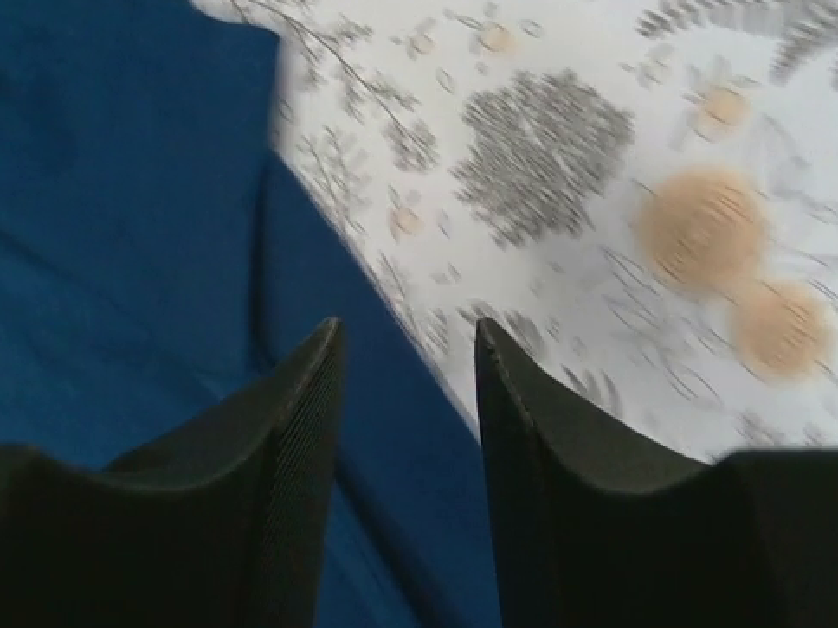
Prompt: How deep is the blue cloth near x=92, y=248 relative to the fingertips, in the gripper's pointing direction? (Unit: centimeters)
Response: About 8.9 centimeters.

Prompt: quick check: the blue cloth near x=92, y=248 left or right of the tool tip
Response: Left.

